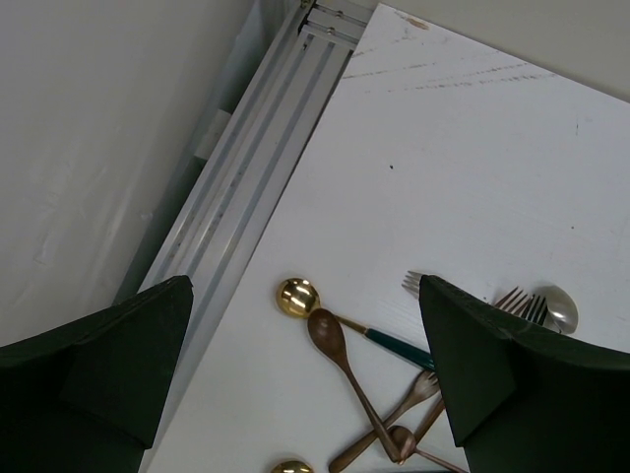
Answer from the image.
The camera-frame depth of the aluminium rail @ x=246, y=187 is 44 centimeters.
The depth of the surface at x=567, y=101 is 48 centimeters.
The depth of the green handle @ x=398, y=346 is 39 centimeters.
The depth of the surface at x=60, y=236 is 30 centimeters.
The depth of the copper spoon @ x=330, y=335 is 38 centimeters.
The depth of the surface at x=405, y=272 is 42 centimeters.
